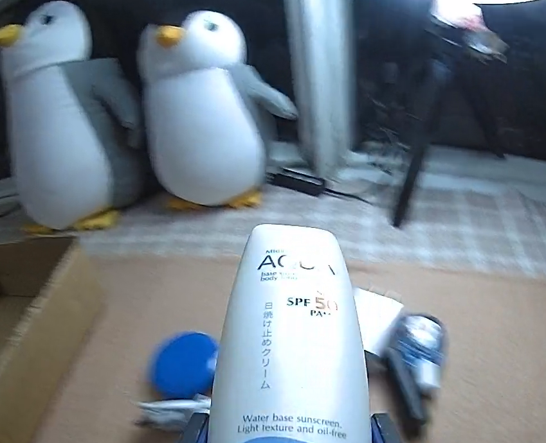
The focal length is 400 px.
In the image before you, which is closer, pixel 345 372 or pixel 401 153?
pixel 345 372

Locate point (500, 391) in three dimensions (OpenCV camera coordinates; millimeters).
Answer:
(148, 102, 208)

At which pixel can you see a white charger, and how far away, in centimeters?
(381, 315), 24.6 centimeters

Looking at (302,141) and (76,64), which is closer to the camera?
(76,64)

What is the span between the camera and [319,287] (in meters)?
0.122

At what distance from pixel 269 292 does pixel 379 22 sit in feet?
1.225

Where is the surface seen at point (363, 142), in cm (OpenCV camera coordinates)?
(10.6, -9.8, 46.7)

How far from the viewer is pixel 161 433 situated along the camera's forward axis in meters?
0.216

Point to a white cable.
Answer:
[175,411]

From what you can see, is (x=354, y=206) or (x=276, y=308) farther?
(x=354, y=206)

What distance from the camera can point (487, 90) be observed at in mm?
407

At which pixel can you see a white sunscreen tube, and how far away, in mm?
(291, 363), 102 mm

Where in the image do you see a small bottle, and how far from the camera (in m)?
[422,350], 0.228 m

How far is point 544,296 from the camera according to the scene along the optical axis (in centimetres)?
27.1

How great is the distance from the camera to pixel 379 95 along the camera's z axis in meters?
0.428

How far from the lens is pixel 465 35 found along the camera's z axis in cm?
30.3

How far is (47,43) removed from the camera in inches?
13.90

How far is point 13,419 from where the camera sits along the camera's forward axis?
0.625 feet

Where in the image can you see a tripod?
(422, 132)

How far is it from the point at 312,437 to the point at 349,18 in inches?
16.22

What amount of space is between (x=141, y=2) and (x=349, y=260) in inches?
15.75

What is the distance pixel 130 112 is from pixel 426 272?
0.335 metres
